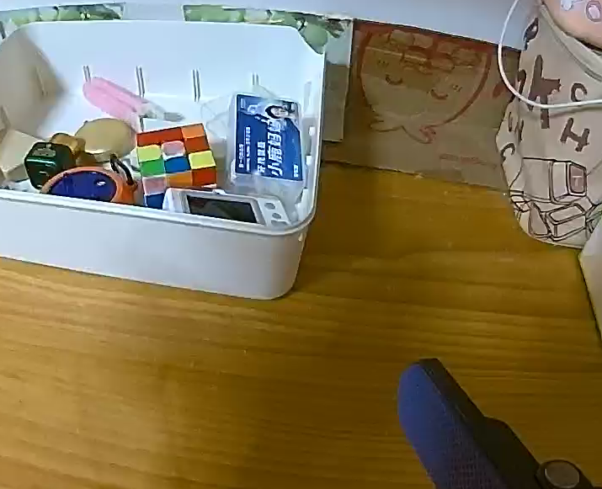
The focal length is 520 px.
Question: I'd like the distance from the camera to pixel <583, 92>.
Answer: about 316 mm

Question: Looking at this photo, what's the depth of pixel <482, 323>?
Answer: about 360 mm

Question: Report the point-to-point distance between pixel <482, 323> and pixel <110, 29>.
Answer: about 416 mm

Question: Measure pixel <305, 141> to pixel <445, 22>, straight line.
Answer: about 175 mm

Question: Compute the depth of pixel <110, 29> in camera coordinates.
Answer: about 444 mm

